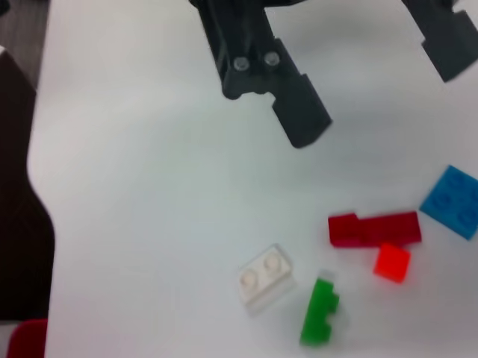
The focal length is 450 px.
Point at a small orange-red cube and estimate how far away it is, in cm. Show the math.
Location: (393, 259)
Edge pixels: (387, 277), (397, 247)
Size in pixels = √((397 − 387)² + (277 − 247)²) = 32 px
Physical size ≈ 1.7 cm
Depth = focal length × physical size / size in pixels = 450 × 1.7 / 32 = 23.9 cm
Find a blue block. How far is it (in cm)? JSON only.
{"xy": [452, 201], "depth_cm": 25.7}
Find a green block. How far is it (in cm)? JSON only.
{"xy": [324, 301], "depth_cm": 23.2}
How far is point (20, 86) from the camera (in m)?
0.679
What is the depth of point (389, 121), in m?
0.296
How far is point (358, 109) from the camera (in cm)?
30.2
